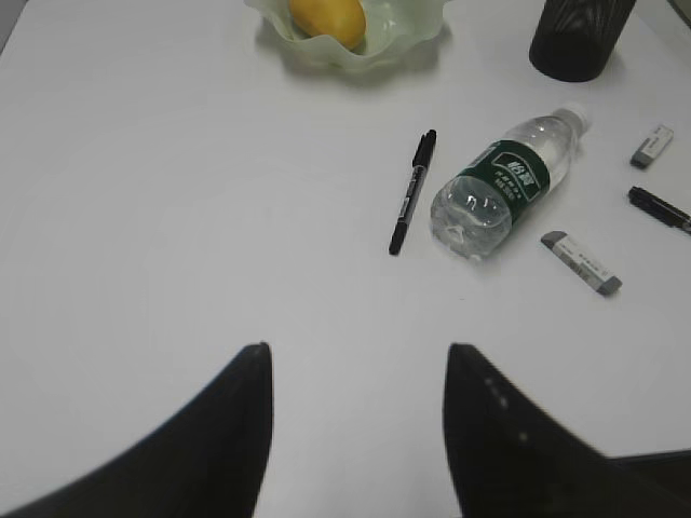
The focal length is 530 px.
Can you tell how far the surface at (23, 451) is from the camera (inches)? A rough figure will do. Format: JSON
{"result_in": 13}
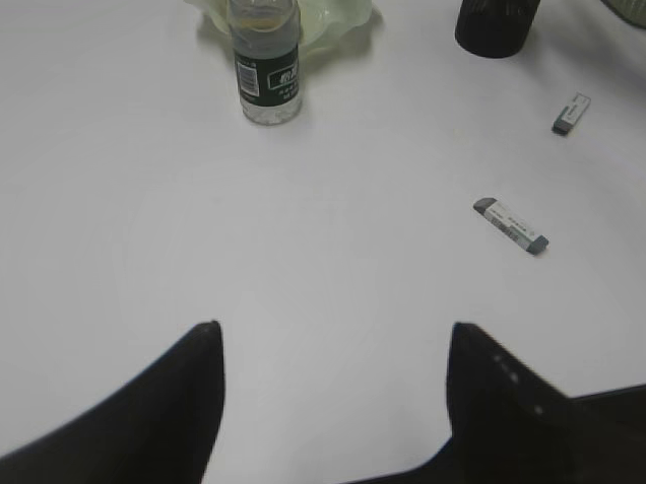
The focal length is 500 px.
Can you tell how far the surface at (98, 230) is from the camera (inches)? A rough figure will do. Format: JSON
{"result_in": 16}
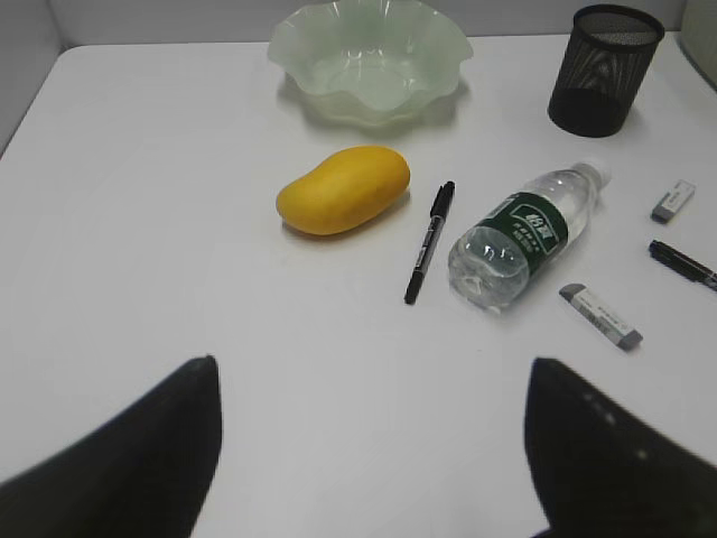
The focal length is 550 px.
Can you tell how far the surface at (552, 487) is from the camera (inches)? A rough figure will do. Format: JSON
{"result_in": 4}
